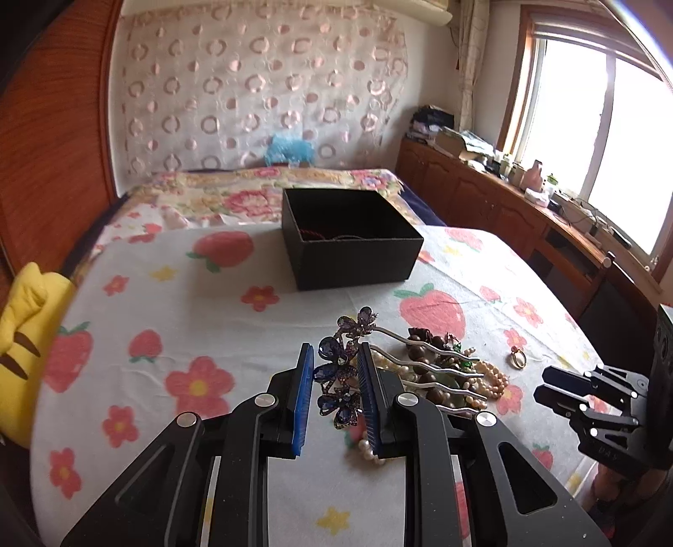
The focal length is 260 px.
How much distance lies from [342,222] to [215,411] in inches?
10.83

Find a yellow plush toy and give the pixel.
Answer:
(25, 337)

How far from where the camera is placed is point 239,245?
295 mm

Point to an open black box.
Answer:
(349, 236)

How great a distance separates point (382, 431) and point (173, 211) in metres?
1.03

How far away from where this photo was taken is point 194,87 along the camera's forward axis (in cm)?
123.8

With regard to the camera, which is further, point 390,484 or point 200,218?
point 200,218

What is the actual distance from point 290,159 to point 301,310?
187.7 centimetres

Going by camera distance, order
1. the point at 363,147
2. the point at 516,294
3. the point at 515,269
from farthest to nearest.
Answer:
the point at 363,147 > the point at 515,269 > the point at 516,294

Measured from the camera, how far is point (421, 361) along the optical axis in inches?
7.36

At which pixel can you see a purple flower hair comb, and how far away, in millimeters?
(341,370), 117 millimeters

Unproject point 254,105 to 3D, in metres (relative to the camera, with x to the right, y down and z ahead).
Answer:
(-0.608, -1.345, 1.513)

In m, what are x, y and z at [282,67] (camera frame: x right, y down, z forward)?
(-0.396, -1.604, 1.363)

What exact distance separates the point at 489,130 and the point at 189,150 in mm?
2353

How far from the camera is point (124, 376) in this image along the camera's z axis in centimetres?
14.5

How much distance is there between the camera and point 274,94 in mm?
1501

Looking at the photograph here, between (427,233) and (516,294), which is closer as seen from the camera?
(516,294)

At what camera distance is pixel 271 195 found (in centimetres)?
108.9

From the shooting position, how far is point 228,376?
0.563ft

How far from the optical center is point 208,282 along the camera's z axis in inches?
9.46
